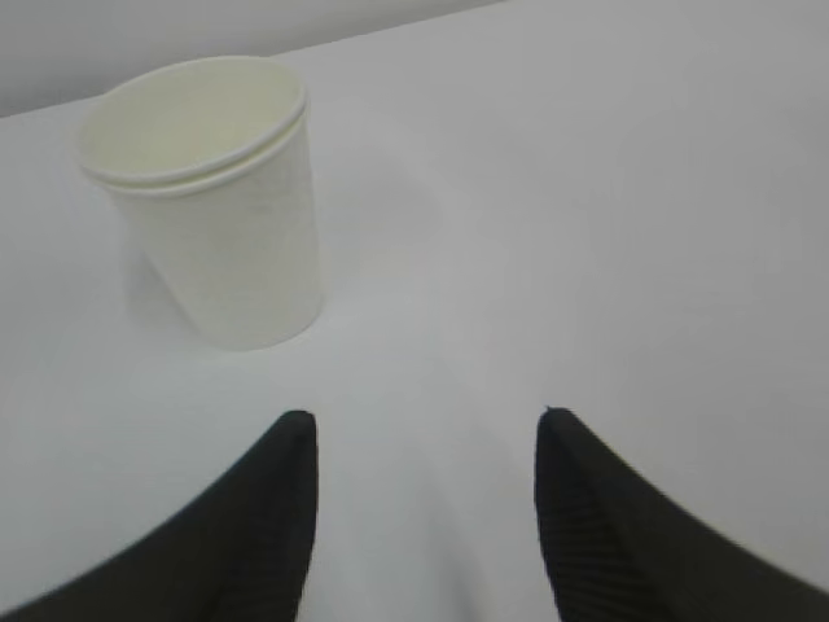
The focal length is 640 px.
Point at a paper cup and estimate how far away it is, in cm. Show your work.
Location: (197, 145)
Endpoints: (187, 62), (209, 339)
Apparent size = √((209 - 187)² + (339 - 62)²) = 278 px
Actual size ≈ 9.5 cm
Depth = focal length × actual size / apparent size = 640 × 9.5 / 278 = 21.9 cm
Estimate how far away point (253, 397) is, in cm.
21.7
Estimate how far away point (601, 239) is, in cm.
26.4
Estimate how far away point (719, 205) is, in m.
0.274
